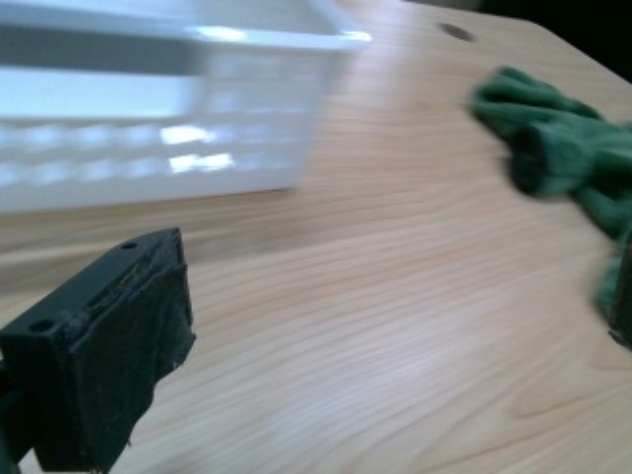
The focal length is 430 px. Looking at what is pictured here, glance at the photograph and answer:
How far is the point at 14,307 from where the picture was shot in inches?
5.74

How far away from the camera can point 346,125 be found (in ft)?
0.920

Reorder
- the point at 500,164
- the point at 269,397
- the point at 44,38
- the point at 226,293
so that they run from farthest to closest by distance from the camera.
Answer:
1. the point at 500,164
2. the point at 226,293
3. the point at 269,397
4. the point at 44,38

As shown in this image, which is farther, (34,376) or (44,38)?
(44,38)

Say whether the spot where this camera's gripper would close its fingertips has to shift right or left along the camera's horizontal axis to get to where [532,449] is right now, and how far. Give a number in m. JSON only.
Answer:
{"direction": "right", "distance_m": 0.059}

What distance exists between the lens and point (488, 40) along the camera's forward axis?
540 millimetres

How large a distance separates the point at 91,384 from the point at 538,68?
0.599m

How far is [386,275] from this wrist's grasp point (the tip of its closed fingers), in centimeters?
8.6

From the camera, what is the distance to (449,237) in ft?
0.741

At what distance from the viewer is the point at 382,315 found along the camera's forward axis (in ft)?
0.584

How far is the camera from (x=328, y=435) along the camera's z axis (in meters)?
0.139

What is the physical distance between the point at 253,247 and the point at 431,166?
141 millimetres

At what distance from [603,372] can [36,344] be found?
0.713ft

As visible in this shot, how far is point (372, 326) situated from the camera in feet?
0.566

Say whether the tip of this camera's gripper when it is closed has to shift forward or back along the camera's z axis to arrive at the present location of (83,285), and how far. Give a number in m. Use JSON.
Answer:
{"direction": "back", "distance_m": 0.044}

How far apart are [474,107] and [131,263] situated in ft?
1.107

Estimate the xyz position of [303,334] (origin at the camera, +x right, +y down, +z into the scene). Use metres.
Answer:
(-0.004, 0.037, 0.163)

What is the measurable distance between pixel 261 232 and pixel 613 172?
0.830 feet

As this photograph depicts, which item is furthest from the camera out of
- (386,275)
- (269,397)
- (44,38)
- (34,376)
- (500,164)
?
(500,164)

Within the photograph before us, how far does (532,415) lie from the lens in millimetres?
161

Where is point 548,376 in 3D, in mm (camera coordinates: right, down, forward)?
(100, 60, 176)

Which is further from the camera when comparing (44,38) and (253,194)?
(253,194)

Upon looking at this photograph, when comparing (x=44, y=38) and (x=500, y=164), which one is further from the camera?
(x=500, y=164)

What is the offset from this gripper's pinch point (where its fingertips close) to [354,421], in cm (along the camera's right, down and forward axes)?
(-0.7, 5.6, 3.3)

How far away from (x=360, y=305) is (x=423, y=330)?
2.9 cm

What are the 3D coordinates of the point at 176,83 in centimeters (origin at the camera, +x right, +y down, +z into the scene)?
(-4.7, -5.2, 15.0)

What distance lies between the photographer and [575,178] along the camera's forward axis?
28.2 centimetres
